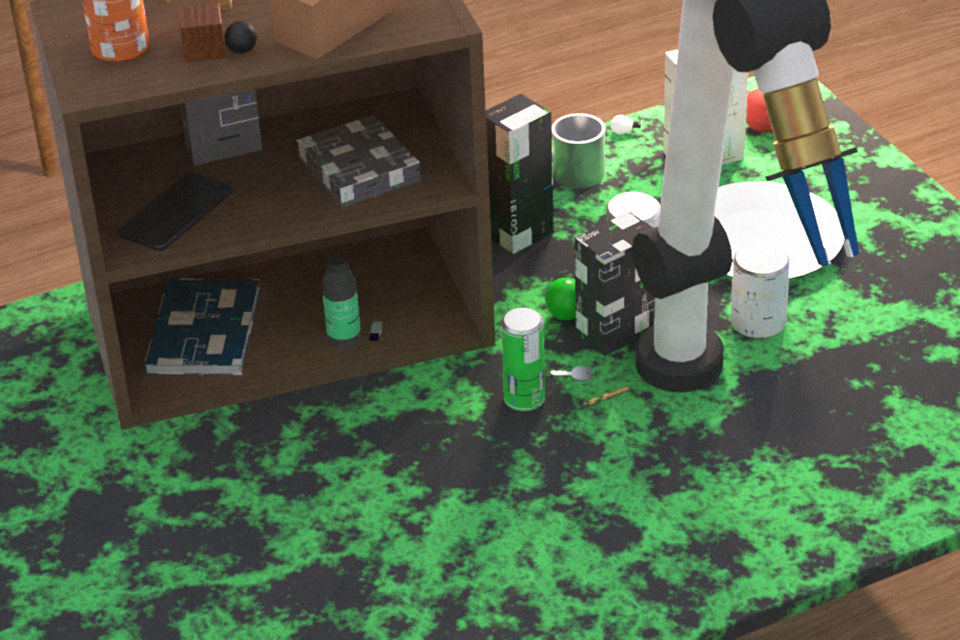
Operator: What's the depth of the bulb at pixel (x=624, y=124) in this frame? Reply in plain English.
Robot: About 10.6 feet.
Operator: At what distance from the camera does the book at pixel (x=203, y=327) appear? Reply in plain English.
Robot: Its depth is about 9.4 feet.
Operator: At what distance from the camera does the spot at pixel (x=21, y=5) appear? Reply in plain English.
Robot: Close to 13.5 feet.
Operator: For this image, determine the depth of the ball at pixel (x=561, y=299). Reply in plain English.
Robot: 9.4 feet or so.
Operator: How distant is the spot at pixel (x=826, y=241) from the bulb at pixel (x=624, y=124)? Reply in plain English.
Robot: Best guess: 1.3 feet.
